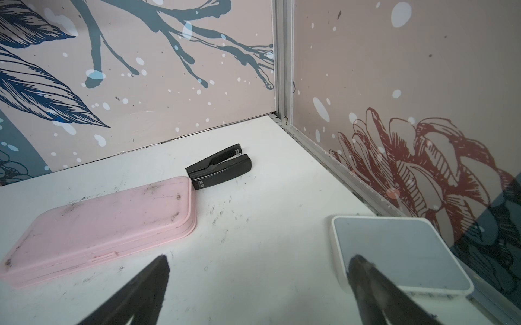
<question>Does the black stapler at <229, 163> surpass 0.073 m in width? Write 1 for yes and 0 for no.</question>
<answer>0</answer>
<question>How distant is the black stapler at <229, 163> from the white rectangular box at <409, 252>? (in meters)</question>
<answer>0.242</answer>
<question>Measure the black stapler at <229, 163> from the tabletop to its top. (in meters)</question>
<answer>0.028</answer>
